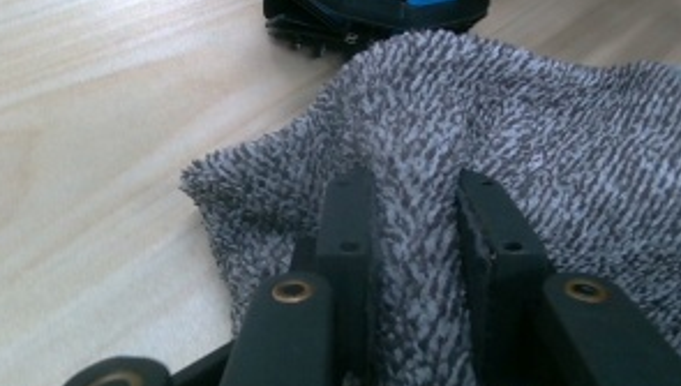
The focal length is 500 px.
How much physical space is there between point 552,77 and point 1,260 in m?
0.131

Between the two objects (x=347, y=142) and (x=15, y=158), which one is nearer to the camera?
(x=347, y=142)

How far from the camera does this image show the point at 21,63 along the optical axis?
148 mm

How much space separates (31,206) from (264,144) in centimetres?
6.8

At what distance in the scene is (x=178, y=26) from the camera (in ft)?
0.537

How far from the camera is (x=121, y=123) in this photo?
5.65 inches

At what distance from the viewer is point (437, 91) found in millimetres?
96

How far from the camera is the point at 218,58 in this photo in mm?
160

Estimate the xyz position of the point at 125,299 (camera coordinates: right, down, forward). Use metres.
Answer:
(-0.051, 0.025, 0.121)

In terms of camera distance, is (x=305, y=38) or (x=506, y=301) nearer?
(x=506, y=301)

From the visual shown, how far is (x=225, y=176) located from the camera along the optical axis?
10.3 centimetres

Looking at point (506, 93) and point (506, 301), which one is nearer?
point (506, 301)

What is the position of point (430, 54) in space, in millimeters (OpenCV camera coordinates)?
(18, -27, 97)

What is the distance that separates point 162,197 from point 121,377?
81mm

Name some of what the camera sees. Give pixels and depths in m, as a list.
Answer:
- cloth [587,156]: 0.094 m

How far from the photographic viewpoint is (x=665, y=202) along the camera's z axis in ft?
0.288

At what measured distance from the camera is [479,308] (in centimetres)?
7.5

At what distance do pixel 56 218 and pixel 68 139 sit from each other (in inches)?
0.93
